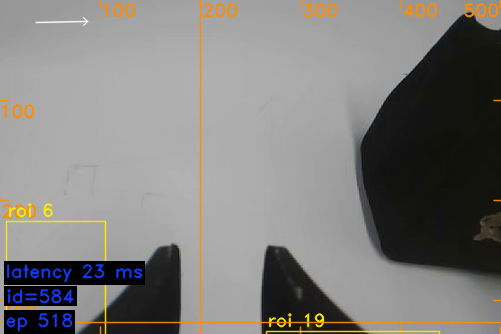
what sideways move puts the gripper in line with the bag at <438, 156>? Maybe 175 millimetres right.
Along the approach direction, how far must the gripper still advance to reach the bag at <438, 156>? Roughly 235 millimetres ahead of the tips.
